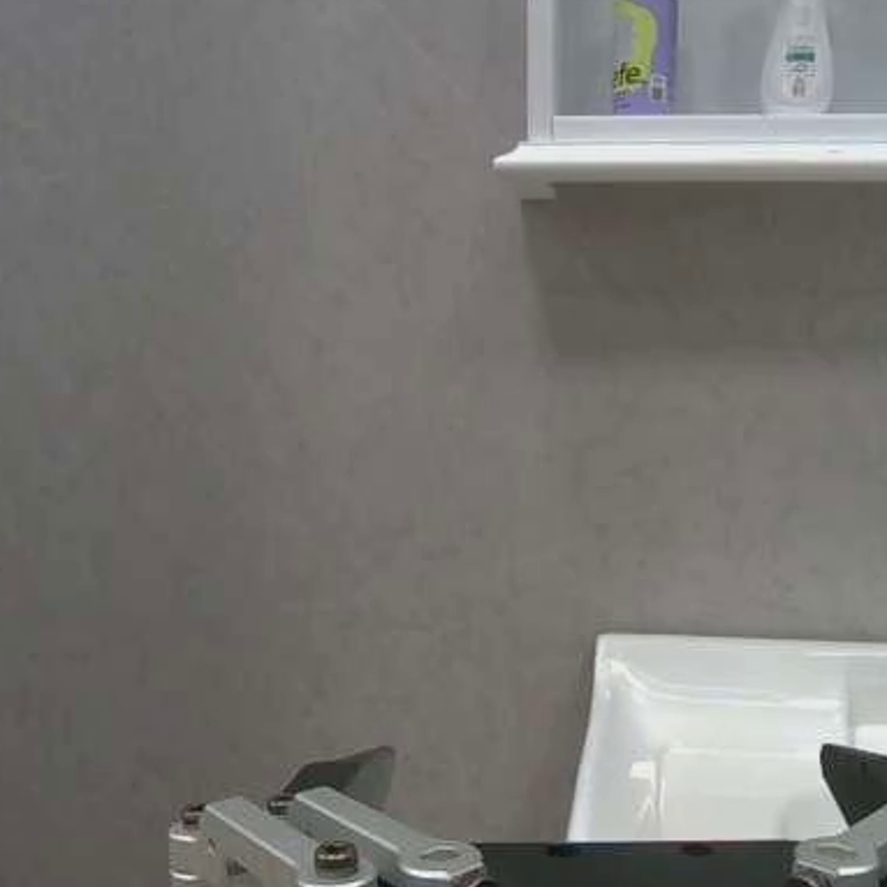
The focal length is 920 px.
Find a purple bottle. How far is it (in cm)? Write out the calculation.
Position in the image: (642, 45)
Edge pixels: (617, 50), (675, 50)
Span in pixels = 675 - 617 = 58 px
Real span ≈ 4.0 cm
Depth = focal length * real span / span in pixels = 920 * 4.0 / 58 = 63.4 cm
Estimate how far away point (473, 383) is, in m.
0.776
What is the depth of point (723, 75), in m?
0.700
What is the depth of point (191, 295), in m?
0.781
